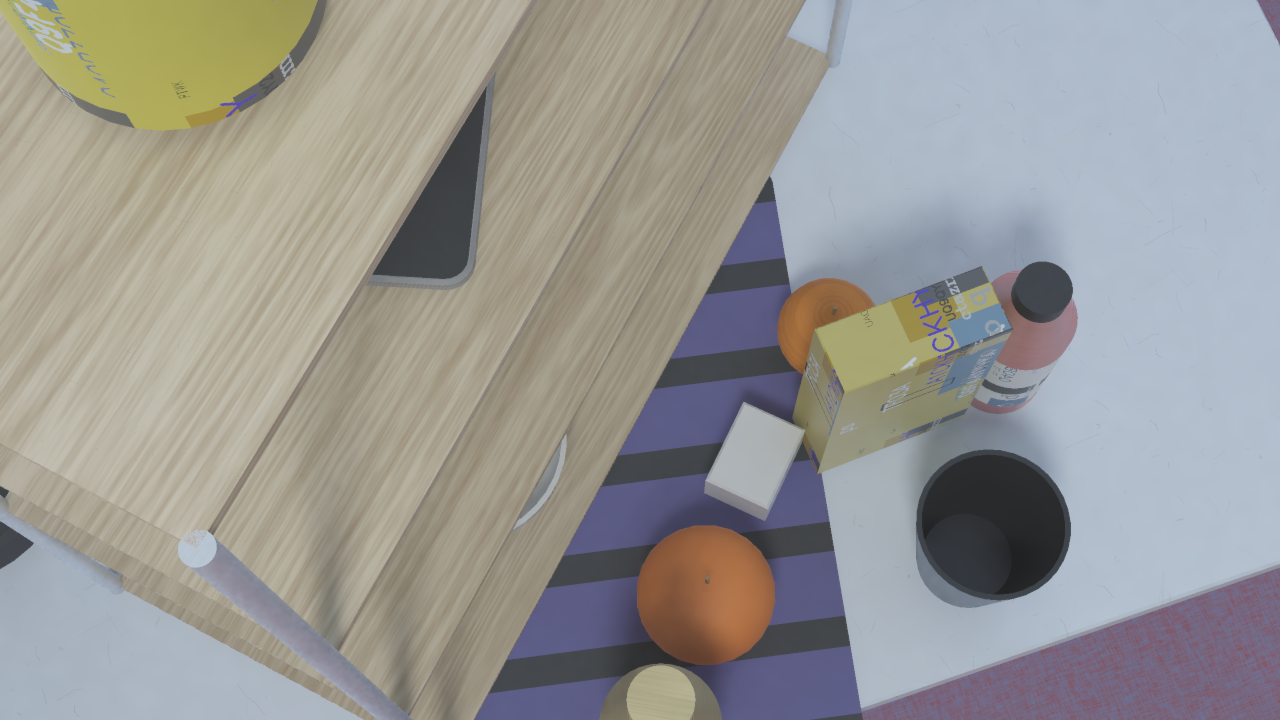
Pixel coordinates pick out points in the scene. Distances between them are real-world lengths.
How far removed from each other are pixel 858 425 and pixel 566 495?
0.182 meters

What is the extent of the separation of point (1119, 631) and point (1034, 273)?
0.818m

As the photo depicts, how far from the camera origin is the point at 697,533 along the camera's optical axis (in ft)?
3.160

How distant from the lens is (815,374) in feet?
3.063

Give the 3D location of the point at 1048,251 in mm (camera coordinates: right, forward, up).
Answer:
(251, 1080, 67)

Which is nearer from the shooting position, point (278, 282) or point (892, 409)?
point (278, 282)

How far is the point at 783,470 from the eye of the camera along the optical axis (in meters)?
1.003

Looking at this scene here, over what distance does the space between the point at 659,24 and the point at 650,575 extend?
35.8 centimetres

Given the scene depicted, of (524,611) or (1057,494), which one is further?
(524,611)

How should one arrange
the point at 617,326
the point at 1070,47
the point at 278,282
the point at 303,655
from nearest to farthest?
the point at 278,282 < the point at 303,655 < the point at 617,326 < the point at 1070,47

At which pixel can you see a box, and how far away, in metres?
[898, 368], 0.887 metres

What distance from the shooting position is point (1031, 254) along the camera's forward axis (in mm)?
1079

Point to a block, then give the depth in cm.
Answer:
(754, 461), 100.5 cm

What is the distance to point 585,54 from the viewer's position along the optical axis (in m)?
0.700

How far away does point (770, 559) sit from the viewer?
1019 mm

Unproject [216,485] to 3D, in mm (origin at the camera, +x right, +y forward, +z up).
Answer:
(-109, 452, -32)

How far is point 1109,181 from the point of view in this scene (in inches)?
43.09

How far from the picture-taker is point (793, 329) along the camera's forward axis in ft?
3.326

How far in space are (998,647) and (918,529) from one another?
0.116 meters
